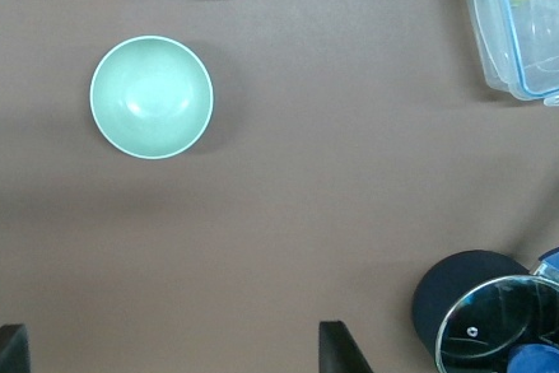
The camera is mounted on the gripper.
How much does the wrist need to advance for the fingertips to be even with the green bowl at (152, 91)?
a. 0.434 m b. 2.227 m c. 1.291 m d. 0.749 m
a

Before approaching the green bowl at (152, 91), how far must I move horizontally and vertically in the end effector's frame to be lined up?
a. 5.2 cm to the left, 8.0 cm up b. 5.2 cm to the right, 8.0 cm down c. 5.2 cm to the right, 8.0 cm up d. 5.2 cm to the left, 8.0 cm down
a

